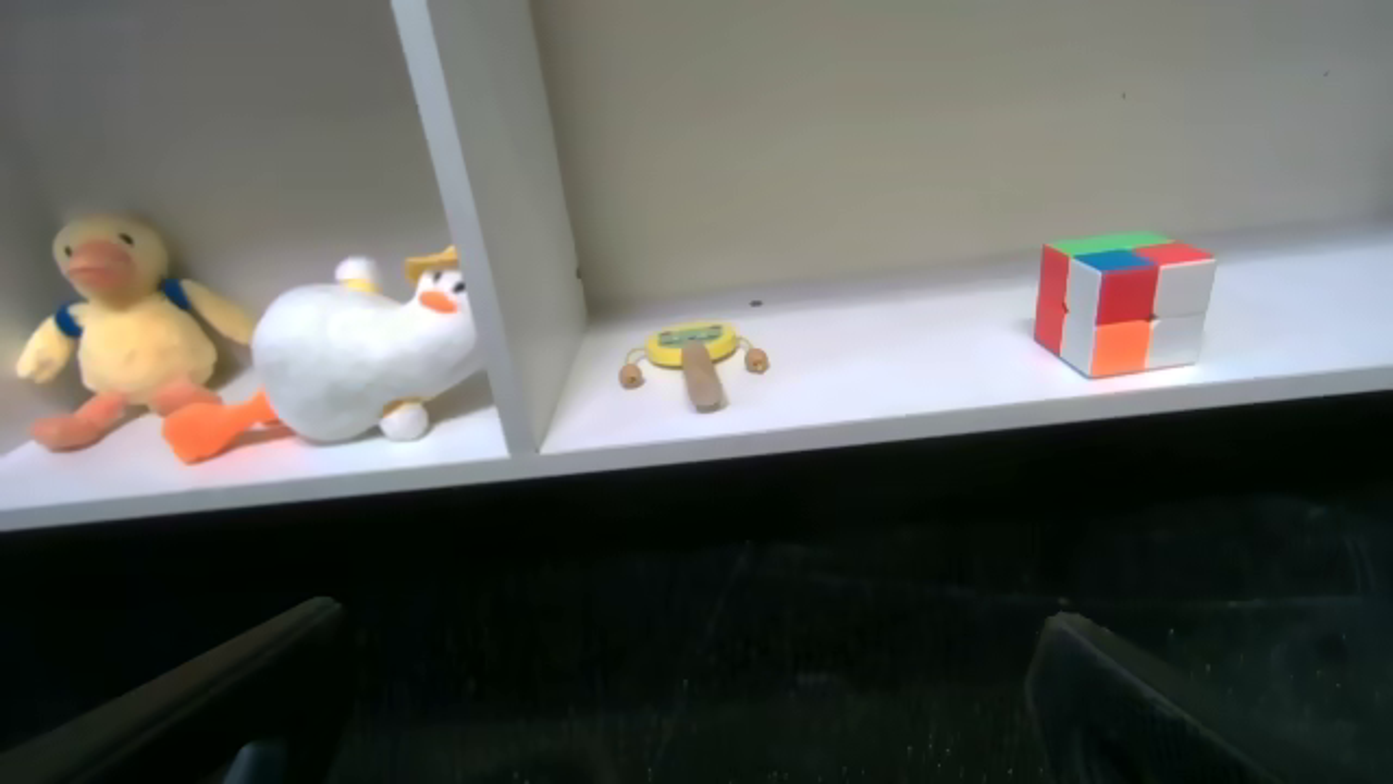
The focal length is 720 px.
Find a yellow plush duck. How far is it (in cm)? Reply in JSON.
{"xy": [105, 323], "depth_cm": 38.7}
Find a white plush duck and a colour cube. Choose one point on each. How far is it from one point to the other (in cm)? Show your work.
White plush duck: pixel (347, 358), depth ≈ 32.3 cm
Colour cube: pixel (1126, 303), depth ≈ 32.4 cm
Offset in the image plane ≈ 35.6 cm
Depth offset = 32.4 − 32.3 = 0.1 cm
Straight-line distance = √(offset in the image plane² + depth offset²) = √(35.6² + 0.1²) = 35.6 cm
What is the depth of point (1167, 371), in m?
0.340
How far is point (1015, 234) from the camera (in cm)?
47.8
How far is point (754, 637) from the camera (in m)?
0.333
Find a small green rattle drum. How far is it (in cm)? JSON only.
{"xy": [695, 358], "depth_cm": 38.1}
